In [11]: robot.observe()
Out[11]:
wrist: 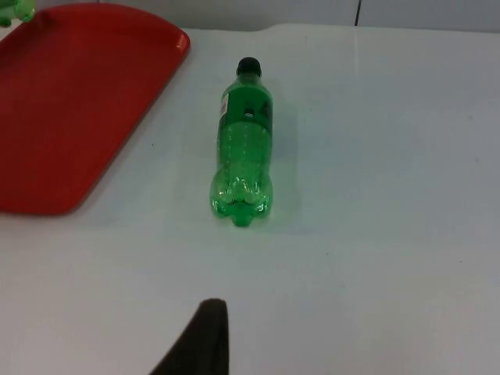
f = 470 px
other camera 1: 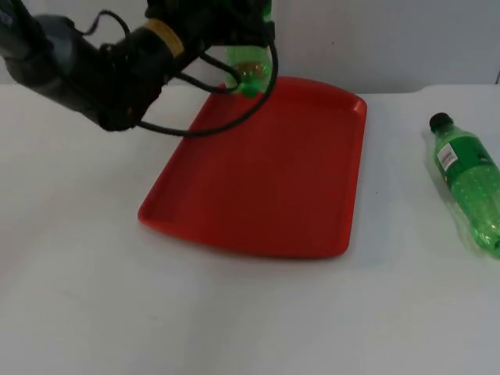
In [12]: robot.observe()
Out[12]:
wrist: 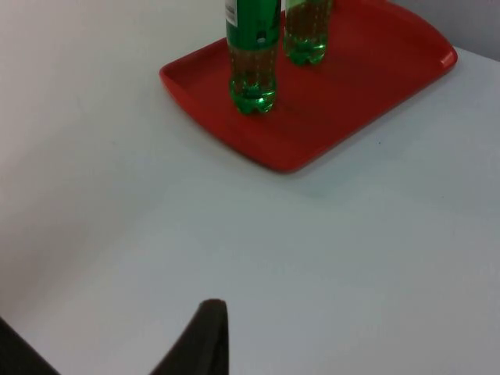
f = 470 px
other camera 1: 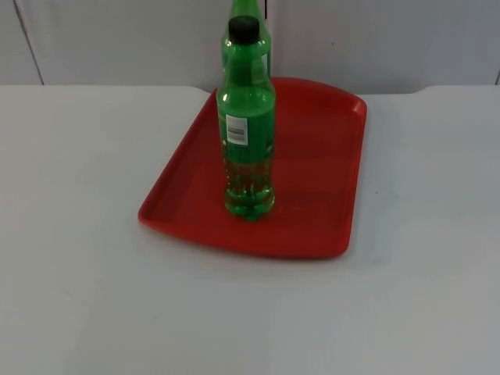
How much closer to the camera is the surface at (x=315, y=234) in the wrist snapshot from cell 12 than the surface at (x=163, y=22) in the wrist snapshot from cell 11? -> 200 mm
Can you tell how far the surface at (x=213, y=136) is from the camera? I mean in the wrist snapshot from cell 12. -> approximately 581 mm
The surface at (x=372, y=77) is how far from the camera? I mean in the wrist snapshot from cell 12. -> approximately 653 mm
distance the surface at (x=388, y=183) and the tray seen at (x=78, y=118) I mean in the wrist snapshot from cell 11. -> approximately 375 mm
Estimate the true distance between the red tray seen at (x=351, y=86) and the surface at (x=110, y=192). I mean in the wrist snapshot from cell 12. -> approximately 342 mm
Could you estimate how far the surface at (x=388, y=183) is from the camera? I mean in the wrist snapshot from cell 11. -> approximately 519 mm
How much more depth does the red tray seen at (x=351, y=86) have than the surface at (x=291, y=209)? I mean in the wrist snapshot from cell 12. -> approximately 134 mm
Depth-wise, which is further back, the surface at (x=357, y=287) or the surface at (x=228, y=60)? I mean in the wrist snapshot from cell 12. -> the surface at (x=228, y=60)
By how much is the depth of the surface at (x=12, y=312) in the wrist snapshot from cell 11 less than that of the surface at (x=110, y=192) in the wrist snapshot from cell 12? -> 99 mm
